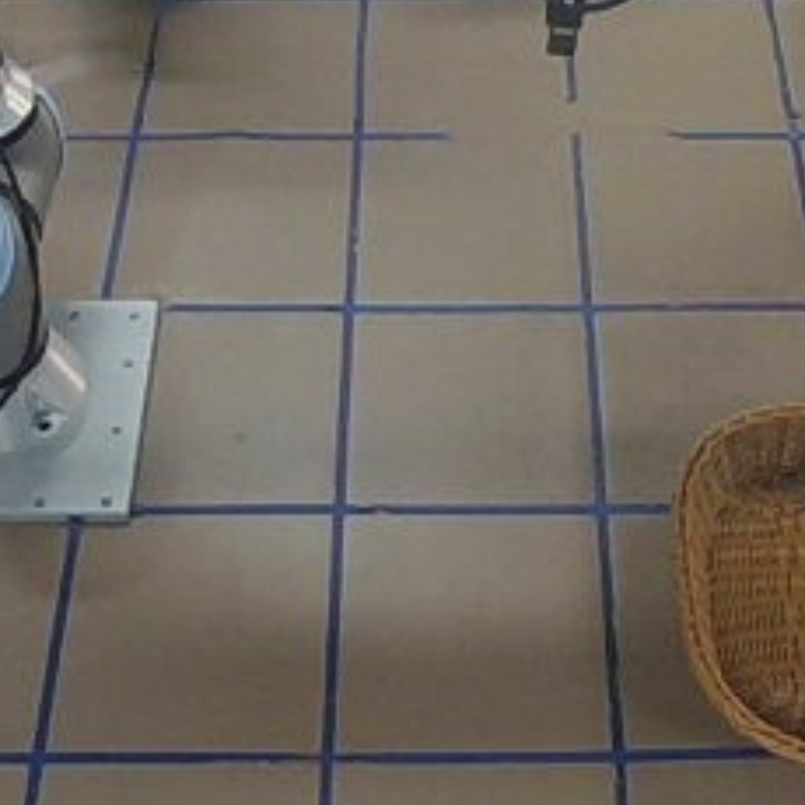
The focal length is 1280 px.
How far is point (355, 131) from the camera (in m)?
1.429
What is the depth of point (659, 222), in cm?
135.8
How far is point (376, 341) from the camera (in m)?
1.281
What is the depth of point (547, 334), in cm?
128.7
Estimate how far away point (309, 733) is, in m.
1.078
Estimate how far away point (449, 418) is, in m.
1.231
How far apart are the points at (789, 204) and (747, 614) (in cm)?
51.2
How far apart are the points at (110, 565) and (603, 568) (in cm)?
44.4
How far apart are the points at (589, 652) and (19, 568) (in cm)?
51.6
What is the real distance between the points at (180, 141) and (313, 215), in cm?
18.6
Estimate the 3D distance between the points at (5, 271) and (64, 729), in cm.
38.1
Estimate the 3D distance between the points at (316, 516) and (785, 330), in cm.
50.5
